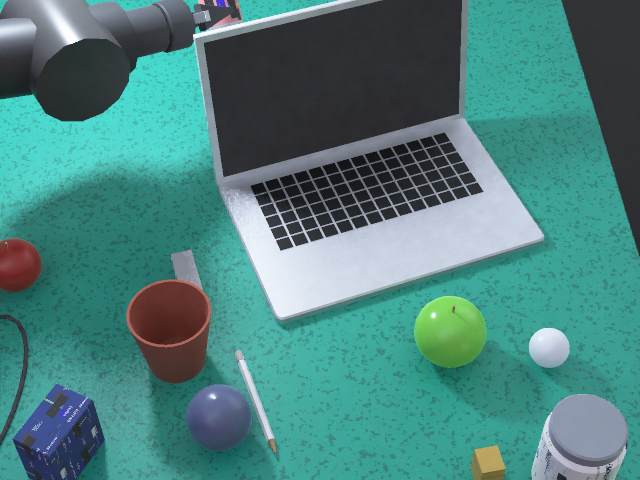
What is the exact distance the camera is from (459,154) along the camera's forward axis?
1363 mm

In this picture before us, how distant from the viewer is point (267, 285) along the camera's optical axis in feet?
4.022

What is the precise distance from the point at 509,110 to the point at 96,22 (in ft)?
1.854

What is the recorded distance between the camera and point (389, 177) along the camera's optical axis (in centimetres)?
133.5

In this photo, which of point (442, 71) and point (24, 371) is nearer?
point (24, 371)

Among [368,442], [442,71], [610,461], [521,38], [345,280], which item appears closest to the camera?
[610,461]

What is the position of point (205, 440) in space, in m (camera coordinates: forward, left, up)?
(1.063, 0.113, -0.197)

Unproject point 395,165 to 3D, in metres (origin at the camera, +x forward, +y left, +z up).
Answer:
(1.349, -0.094, 0.093)

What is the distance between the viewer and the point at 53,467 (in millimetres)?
1025

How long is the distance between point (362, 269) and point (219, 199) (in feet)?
0.693

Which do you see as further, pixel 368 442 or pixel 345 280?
pixel 345 280

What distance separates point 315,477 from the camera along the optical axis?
1.081m

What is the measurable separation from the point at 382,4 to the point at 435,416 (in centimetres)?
47.8

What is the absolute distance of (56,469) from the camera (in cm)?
103.3

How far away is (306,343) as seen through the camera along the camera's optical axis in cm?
118.8

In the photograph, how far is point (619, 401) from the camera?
113.9 centimetres

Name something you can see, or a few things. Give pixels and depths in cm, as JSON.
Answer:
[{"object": "jar", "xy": [581, 441], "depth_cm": 98.8}, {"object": "block", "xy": [487, 464], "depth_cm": 104.9}]

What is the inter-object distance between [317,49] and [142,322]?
0.380 m
